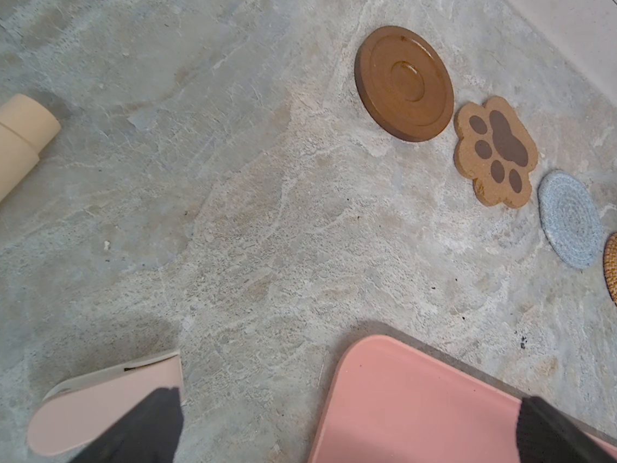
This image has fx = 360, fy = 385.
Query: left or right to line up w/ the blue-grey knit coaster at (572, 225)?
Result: right
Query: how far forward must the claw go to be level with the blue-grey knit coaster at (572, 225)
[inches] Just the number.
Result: 11.7
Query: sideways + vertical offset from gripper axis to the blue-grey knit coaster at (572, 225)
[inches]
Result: 9.9 to the right, then 5.4 down
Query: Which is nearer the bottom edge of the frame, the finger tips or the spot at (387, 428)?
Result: The spot at (387, 428)
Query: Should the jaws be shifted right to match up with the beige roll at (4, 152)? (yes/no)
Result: No
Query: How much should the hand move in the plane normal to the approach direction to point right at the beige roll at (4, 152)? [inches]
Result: 6.9 to the left, then 0.8 up
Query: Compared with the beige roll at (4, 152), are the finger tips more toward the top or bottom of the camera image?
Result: Bottom
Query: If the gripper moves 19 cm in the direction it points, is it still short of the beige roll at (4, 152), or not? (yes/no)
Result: No
